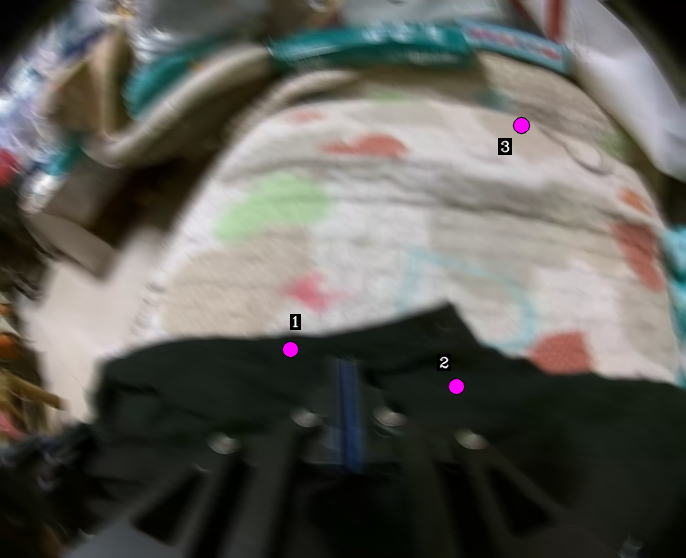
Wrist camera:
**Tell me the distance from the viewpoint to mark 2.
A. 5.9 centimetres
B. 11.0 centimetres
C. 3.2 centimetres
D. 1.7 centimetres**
B

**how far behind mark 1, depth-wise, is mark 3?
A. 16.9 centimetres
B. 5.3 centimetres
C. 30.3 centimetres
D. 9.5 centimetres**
D

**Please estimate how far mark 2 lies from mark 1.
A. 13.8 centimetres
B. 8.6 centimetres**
B

